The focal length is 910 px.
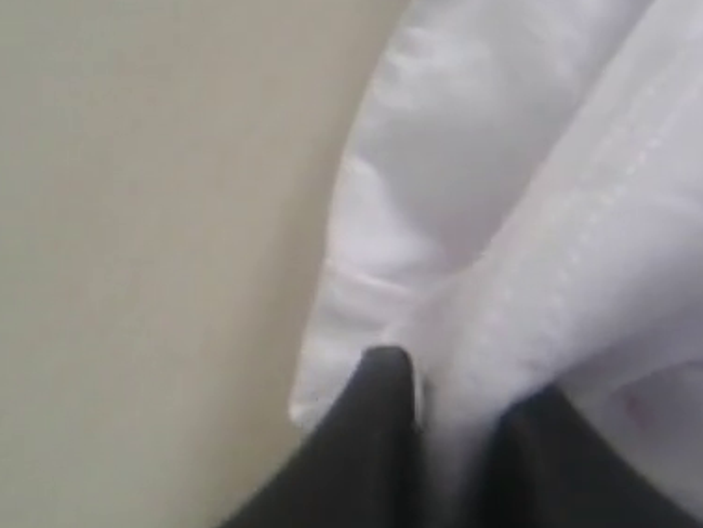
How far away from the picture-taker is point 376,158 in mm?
165

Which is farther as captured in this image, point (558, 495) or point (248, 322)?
point (248, 322)

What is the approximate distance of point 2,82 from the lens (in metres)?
0.197

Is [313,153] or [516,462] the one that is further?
[313,153]

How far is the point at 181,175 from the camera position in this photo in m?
0.185

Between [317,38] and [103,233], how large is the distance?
5.7 cm

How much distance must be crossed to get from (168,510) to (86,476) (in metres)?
0.017

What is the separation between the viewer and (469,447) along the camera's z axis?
112 mm

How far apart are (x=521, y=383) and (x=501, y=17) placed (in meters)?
0.075

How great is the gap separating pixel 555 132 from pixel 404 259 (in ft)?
0.113

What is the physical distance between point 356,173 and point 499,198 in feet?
0.086

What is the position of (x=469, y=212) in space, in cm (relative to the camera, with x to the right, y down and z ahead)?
(2.1, -0.9, 16.0)

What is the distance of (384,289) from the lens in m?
0.161

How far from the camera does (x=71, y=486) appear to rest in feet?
0.588

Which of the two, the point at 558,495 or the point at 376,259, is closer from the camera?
the point at 558,495

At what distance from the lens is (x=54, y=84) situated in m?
0.195

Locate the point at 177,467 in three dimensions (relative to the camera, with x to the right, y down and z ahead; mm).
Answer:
(-32, 38, 175)

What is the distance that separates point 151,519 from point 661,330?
0.323ft

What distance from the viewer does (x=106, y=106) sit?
0.191 metres

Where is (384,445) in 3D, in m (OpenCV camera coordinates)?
(0.004, 0.019, 0.098)

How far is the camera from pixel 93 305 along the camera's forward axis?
0.184 m
